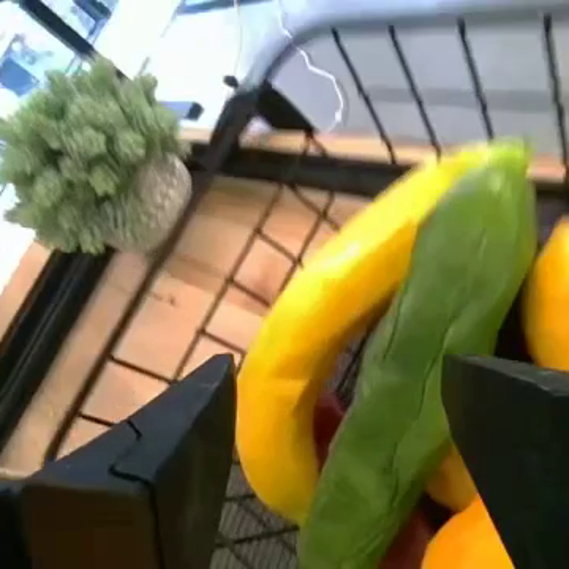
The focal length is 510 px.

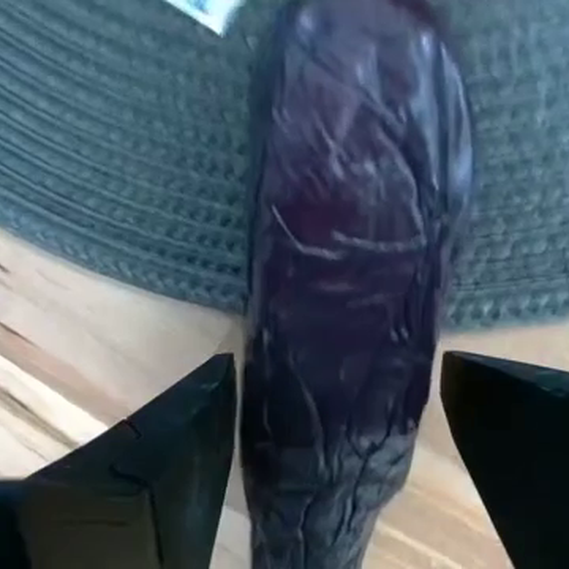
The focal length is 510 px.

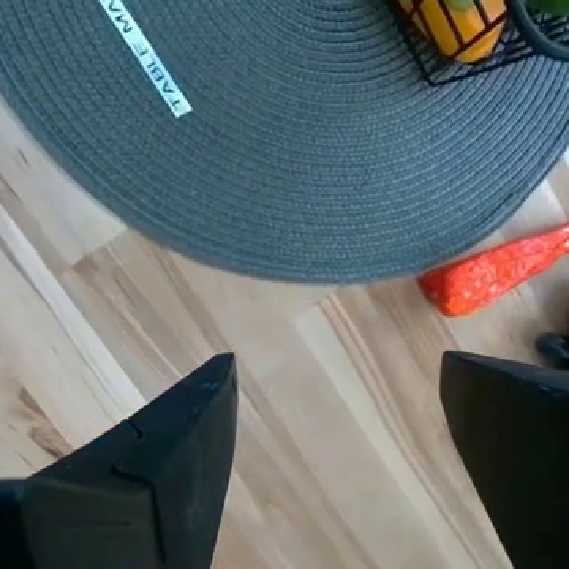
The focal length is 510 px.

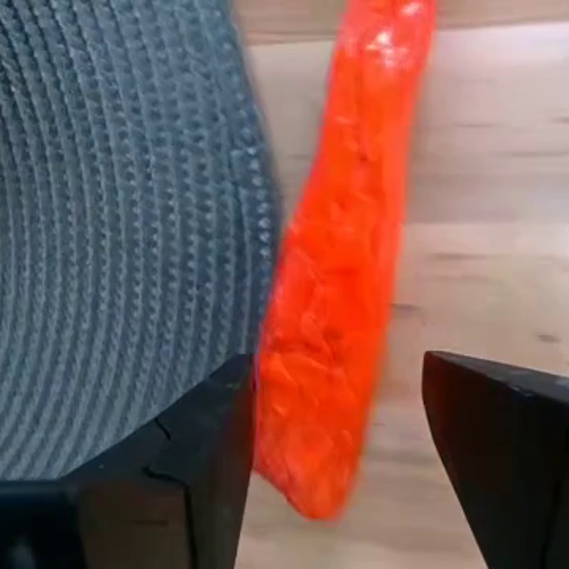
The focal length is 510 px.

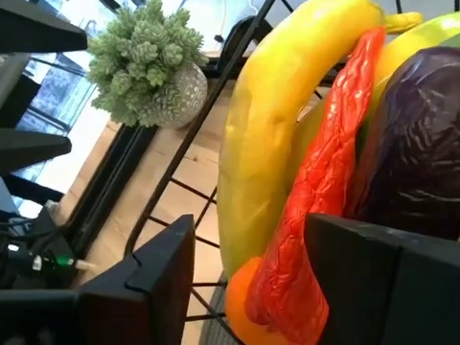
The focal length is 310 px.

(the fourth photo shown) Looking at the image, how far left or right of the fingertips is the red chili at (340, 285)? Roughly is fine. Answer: Left: 1 mm
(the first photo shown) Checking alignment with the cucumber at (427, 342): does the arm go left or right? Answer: Right
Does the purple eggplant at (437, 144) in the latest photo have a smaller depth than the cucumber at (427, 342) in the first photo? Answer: Yes
